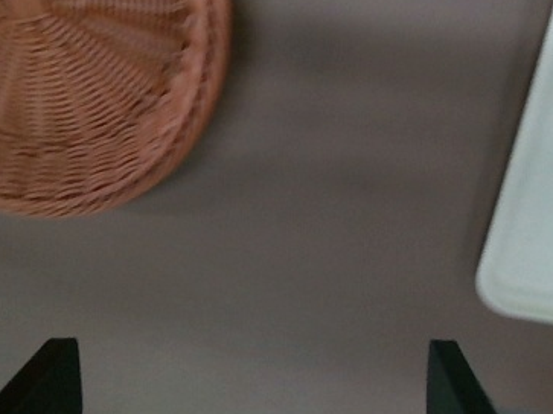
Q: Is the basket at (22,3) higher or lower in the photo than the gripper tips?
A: higher
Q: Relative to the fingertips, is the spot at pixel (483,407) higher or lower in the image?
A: lower
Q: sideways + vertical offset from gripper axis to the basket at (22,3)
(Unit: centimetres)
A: 17.6 cm to the left, 11.5 cm up
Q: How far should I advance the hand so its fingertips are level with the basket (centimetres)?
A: 25.8 cm
